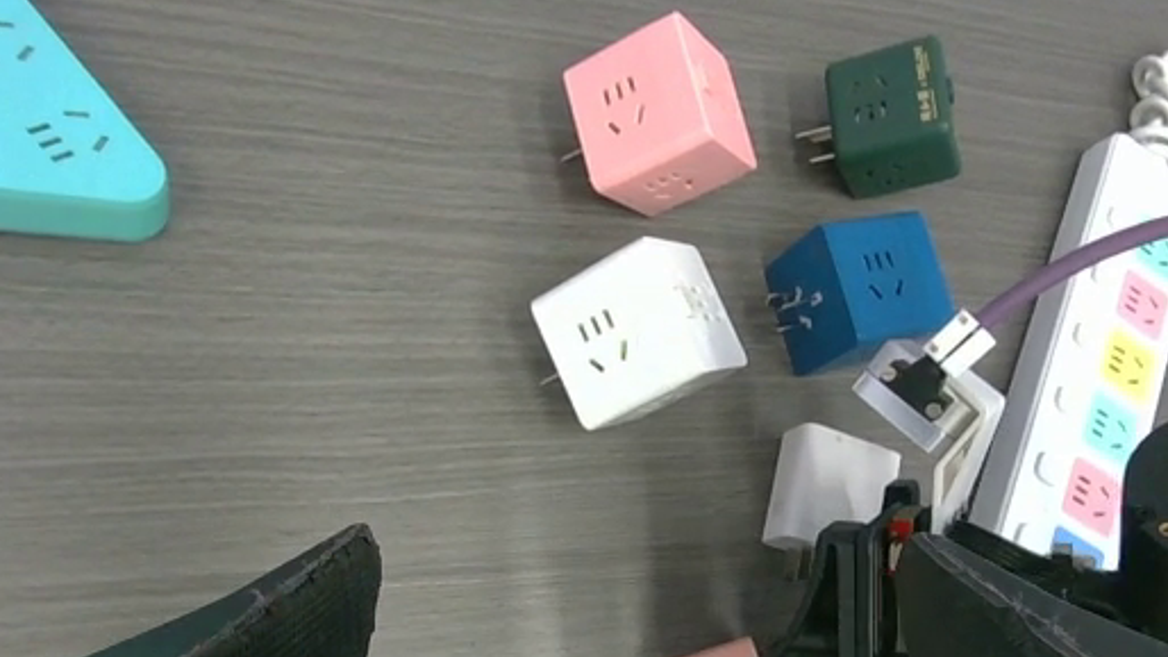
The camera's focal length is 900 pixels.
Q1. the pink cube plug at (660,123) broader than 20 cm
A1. No

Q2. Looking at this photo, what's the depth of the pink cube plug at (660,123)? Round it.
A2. Roughly 0.38 m

